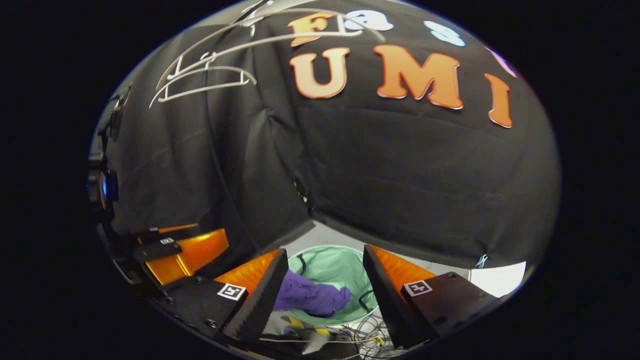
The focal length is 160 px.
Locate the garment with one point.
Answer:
(312,298)

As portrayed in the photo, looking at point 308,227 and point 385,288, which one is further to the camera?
point 308,227

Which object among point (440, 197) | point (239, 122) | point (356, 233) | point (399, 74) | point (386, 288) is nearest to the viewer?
point (386, 288)

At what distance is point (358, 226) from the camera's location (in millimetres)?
1080

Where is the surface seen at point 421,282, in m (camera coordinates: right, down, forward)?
(0.061, 0.068, 0.066)

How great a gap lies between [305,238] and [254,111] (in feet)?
3.518

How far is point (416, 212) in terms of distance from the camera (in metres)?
0.762

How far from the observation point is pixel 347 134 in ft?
2.560

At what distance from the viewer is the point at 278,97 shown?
0.868 m

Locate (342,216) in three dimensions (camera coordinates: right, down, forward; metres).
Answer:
(0.154, 0.263, 1.118)

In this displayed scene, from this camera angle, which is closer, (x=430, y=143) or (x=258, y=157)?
(x=430, y=143)

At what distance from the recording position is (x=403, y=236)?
886 millimetres

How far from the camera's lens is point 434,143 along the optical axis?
1.814 ft

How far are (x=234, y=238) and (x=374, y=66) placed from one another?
4.467ft

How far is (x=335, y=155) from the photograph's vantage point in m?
0.891

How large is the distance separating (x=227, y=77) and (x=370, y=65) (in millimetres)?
771

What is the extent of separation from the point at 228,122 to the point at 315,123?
53.5 centimetres

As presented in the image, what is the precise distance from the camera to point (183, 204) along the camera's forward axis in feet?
2.244
